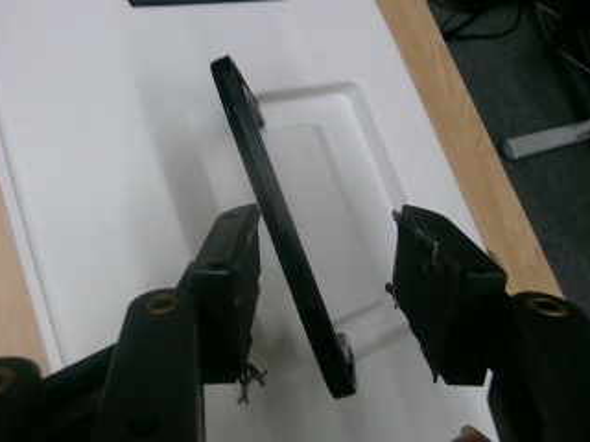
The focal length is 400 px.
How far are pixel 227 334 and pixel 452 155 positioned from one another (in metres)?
0.371

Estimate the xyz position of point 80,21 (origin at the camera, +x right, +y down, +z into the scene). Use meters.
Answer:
(-0.084, -0.078, 0.153)

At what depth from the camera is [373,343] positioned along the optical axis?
15.9 centimetres

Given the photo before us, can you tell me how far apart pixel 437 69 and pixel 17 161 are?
40.1 centimetres

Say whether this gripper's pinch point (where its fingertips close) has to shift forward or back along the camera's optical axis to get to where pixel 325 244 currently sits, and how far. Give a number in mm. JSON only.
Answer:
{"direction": "forward", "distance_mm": 50}

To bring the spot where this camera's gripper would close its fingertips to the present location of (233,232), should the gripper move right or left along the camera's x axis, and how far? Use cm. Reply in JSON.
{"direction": "left", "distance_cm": 2.0}

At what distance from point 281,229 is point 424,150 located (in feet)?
0.393

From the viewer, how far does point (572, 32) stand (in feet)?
4.459

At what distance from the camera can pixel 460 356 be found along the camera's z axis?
0.078 m

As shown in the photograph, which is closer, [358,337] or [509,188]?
[358,337]

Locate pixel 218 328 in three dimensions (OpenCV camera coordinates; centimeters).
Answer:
(-1.4, 2.0, 7.5)

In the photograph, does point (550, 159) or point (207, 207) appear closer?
point (207, 207)

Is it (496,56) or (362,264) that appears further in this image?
(496,56)

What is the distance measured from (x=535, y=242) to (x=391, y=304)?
0.320m

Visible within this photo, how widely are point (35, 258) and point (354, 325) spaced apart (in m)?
0.117

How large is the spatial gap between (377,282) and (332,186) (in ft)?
0.145

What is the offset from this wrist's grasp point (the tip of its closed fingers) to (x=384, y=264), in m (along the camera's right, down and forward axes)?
(0.031, 0.012, 0.059)

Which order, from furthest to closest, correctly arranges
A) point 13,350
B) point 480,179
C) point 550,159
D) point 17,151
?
point 550,159
point 480,179
point 13,350
point 17,151

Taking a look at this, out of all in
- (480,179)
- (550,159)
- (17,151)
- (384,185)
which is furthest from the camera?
(550,159)

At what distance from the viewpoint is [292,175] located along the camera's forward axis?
16.5 cm

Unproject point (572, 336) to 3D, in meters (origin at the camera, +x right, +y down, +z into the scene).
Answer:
(0.043, 0.018, 0.062)

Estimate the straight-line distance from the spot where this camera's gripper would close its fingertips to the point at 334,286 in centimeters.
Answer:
5.1

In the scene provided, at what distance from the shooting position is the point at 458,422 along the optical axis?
16.4cm

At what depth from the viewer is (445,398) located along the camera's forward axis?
0.537ft

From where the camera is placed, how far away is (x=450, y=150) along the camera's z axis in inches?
15.60

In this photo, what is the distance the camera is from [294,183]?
0.164 meters

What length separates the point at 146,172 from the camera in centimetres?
15.1
